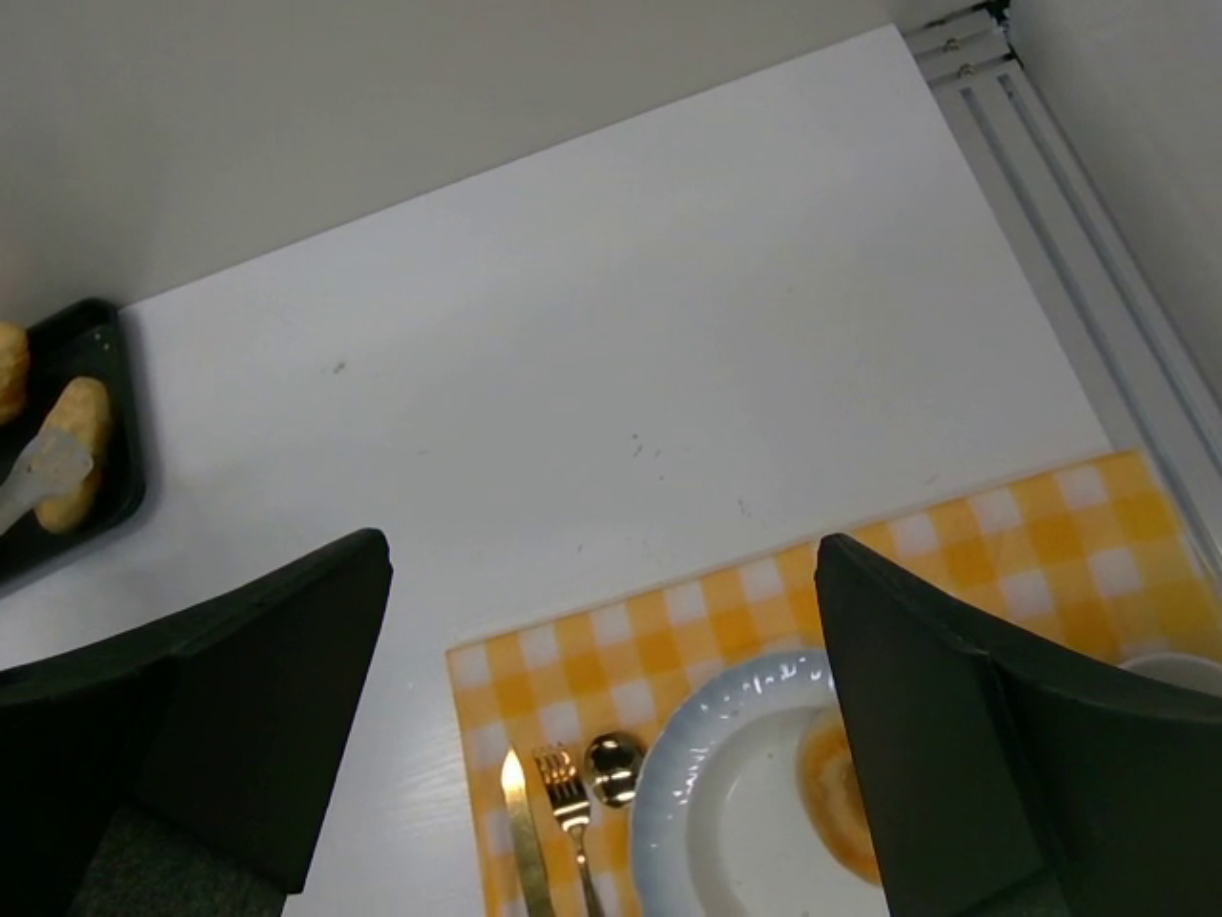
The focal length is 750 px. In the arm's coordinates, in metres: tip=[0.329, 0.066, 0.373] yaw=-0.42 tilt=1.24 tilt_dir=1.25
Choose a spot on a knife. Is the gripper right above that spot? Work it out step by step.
Knife: pixel (531, 870)
Spot straight below the gripper: (763, 670)
Error right in the picture ≈ -0.150 m
Error up in the picture ≈ -0.115 m
Picture right, in the arm's axes = (cos(yaw), sin(yaw)) = (cos(-0.42), sin(-0.42)) = (0.913, -0.408)
Picture up, in the arm's axes = (-sin(yaw), cos(yaw)) = (0.408, 0.913)
Move = error right · picture right + error up · picture up = -0.150 · (0.913, -0.408) + (-0.115) · (0.408, 0.913) = (-0.184, -0.044) m
Goal = tip + move = (0.329, 0.066) + (-0.184, -0.044) = (0.145, 0.022) m
Length of the move = √((-0.184)² + (-0.044)²) = 0.189 m
Lined up (within 0.02 m)? 0.189 ≥ 0.02, so no
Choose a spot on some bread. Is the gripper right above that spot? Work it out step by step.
Bread: pixel (825, 759)
Spot straight below the gripper: (763, 670)
Error right in the picture ≈ 0.033 m
Error up in the picture ≈ -0.047 m
Picture right, in the arm's axes = (cos(yaw), sin(yaw)) = (cos(-0.42), sin(-0.42)) = (0.913, -0.408)
Picture up, in the arm's axes = (-sin(yaw), cos(yaw)) = (0.408, 0.913)
Move = error right · picture right + error up · picture up = 0.033 · (0.913, -0.408) + (-0.047) · (0.408, 0.913) = (0.011, -0.056) m
Goal = tip + move = (0.329, 0.066) + (0.011, -0.056) = (0.340, 0.010) m
Length of the move = √(0.011² + (-0.056)²) = 0.057 m
Lined up (within 0.02 m)? 0.057 ≥ 0.02, so no
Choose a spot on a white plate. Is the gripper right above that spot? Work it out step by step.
White plate: pixel (728, 845)
Spot straight below the gripper: (763, 670)
Error right in the picture ≈ -0.027 m
Error up in the picture ≈ -0.095 m
Picture right, in the arm's axes = (cos(yaw), sin(yaw)) = (cos(-0.42), sin(-0.42)) = (0.913, -0.408)
Picture up, in the arm's axes = (-sin(yaw), cos(yaw)) = (0.408, 0.913)
Move = error right · picture right + error up · picture up = -0.027 · (0.913, -0.408) + (-0.095) · (0.408, 0.913) = (-0.063, -0.076) m
Goal = tip + move = (0.329, 0.066) + (-0.063, -0.076) = (0.266, -0.010) m
Length of the move = √((-0.063)² + (-0.076)²) = 0.099 m
Lined up (within 0.02 m)? 0.099 ≥ 0.02, so no
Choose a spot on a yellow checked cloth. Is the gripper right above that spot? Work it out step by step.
Yellow checked cloth: pixel (1075, 553)
Spot straight below the gripper: (763, 670)
Error right in the picture ≈ 0.184 m
Error up in the picture ≈ 0.066 m
Picture right, in the arm's axes = (cos(yaw), sin(yaw)) = (cos(-0.42), sin(-0.42)) = (0.913, -0.408)
Picture up, in the arm's axes = (-sin(yaw), cos(yaw)) = (0.408, 0.913)
Move = error right · picture right + error up · picture up = 0.184 · (0.913, -0.408) + 0.066 · (0.408, 0.913) = (0.195, -0.015) m
Goal = tip + move = (0.329, 0.066) + (0.195, -0.015) = (0.524, 0.051) m
Length of the move = √(0.195² + (-0.015)²) = 0.196 m
Lined up (within 0.02 m)? 0.196 ≥ 0.02, so no
